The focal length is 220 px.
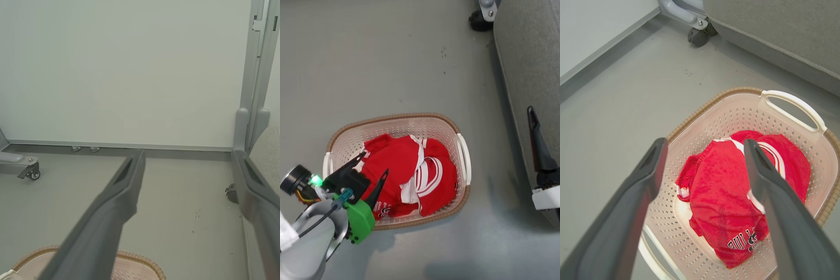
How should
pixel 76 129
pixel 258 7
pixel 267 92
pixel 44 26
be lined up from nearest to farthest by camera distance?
1. pixel 258 7
2. pixel 267 92
3. pixel 44 26
4. pixel 76 129

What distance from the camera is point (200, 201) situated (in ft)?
2.167

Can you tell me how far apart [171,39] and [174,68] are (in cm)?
8.4

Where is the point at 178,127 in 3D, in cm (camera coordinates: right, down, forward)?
(13.7, -4.4, 76.0)

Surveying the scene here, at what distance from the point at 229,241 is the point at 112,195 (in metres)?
0.568

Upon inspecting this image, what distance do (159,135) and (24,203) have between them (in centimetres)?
50.5

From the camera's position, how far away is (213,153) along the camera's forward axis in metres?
0.843

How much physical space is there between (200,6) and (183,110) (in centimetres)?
30.6

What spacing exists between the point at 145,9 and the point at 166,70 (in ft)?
0.562

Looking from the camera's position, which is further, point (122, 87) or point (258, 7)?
point (122, 87)

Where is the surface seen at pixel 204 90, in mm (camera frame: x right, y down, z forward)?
(204, -158, 660)

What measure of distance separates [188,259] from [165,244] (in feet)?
0.239

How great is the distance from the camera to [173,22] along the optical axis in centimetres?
58.3

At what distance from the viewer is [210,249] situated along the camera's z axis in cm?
53.0

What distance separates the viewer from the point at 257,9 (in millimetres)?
509

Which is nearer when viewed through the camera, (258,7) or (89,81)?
(258,7)

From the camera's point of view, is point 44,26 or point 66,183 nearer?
point 44,26

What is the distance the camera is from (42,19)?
26.77 inches

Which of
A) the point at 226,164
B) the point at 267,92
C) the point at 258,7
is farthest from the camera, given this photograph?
the point at 226,164

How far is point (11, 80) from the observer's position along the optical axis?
834 millimetres

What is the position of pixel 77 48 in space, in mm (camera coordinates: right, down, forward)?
(-189, -280, 702)

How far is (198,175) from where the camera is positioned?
75.5 centimetres

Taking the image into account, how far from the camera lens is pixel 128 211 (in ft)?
0.287
